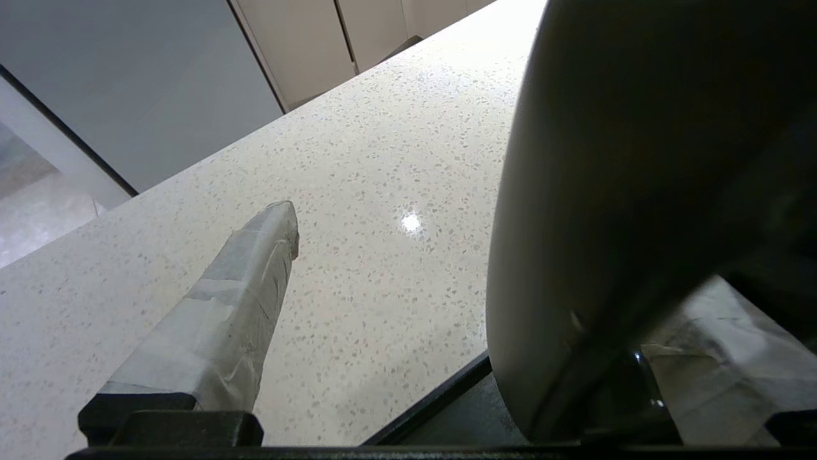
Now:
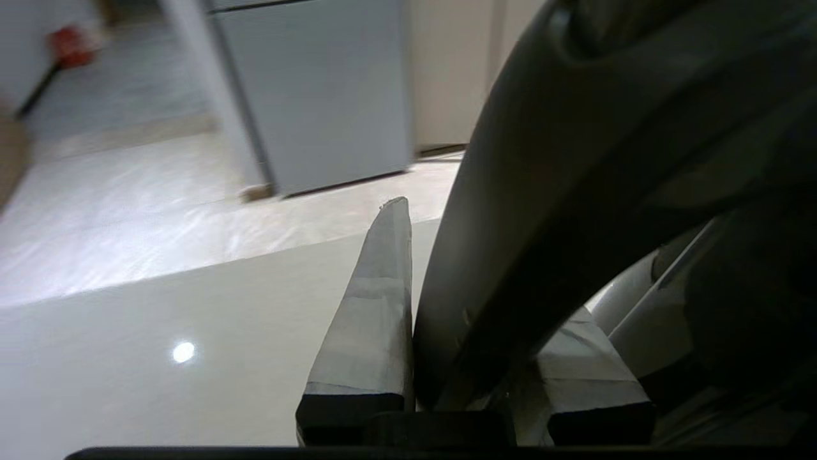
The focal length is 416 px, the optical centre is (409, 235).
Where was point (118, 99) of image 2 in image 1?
out of view
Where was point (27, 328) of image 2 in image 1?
out of view
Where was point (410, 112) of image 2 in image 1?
[258, 69]
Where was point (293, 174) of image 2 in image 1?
[156, 182]
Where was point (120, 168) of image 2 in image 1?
out of view
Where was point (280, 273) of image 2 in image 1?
[43, 285]
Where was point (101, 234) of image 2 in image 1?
out of view
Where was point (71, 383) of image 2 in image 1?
out of view
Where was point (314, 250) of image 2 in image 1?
[86, 239]
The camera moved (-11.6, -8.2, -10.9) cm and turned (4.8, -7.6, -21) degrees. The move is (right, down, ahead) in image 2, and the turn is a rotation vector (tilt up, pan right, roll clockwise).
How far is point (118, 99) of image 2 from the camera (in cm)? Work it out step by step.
In image 1: out of view, so can't triangulate
Estimated depth ≈ 250.5 cm
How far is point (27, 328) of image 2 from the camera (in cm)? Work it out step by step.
In image 1: out of view, so can't triangulate
Estimated depth ≈ 46.8 cm
